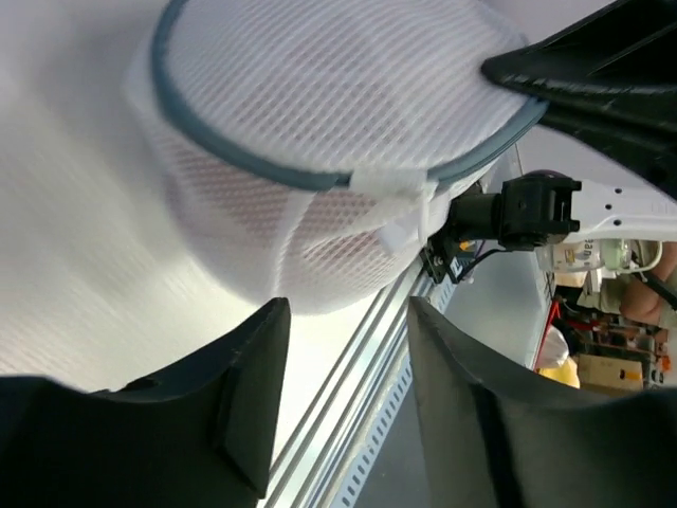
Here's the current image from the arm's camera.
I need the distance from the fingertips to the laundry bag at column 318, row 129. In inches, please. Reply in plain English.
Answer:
That's about 2.6 inches.
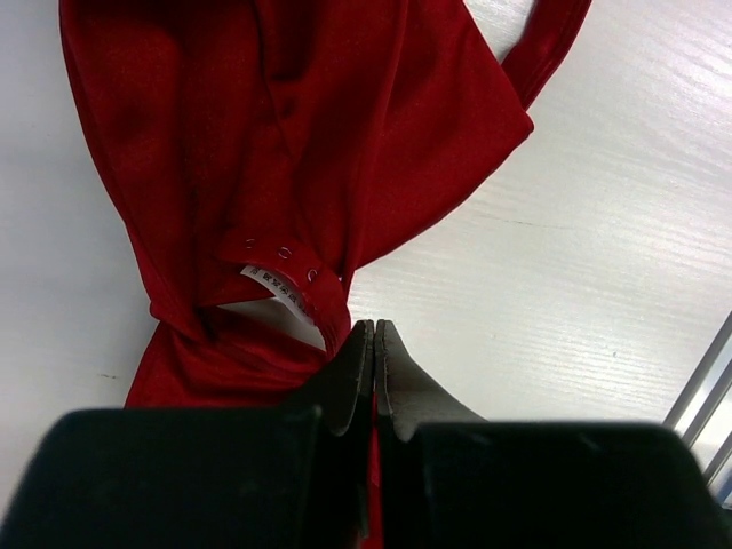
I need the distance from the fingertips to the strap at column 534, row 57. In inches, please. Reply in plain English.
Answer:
That's about 4.3 inches.
